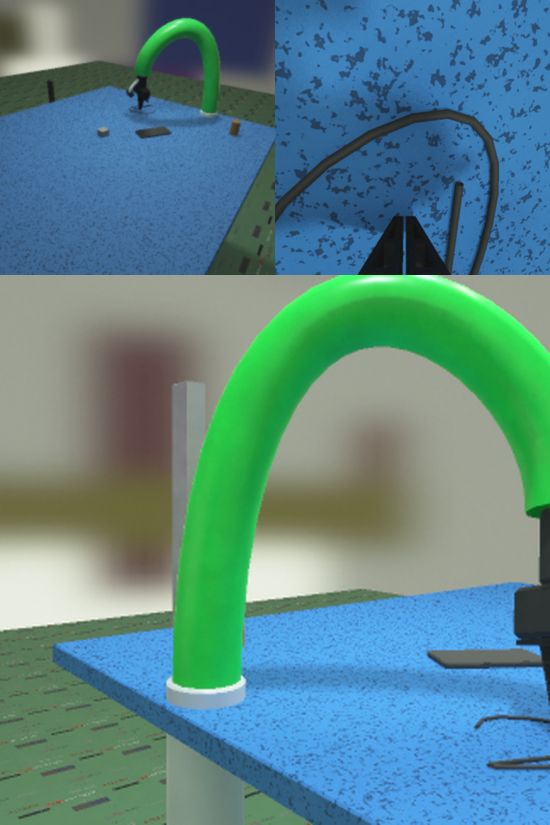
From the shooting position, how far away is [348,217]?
0.368ft

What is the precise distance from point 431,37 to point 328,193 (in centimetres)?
7.9

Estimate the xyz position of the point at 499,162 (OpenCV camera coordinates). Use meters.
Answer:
(0.045, 0.013, 0.125)

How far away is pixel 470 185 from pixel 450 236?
1.20 inches

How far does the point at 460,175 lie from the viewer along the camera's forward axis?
12.2 cm

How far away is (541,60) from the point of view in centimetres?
11.2

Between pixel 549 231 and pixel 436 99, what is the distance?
121 mm

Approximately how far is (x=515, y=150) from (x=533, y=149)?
12mm

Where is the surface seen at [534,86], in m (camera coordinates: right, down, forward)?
(0.059, -0.025, 0.116)

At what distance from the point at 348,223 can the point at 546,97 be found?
0.374 ft

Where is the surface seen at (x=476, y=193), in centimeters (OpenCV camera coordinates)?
(3.4, 3.0, 12.8)

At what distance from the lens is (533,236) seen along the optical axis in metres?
0.15

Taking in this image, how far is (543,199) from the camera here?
14.4 cm

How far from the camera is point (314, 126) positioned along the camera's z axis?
0.10m

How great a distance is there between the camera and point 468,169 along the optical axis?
122 mm

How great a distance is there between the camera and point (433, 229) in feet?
0.42

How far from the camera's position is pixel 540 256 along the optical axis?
16.2cm
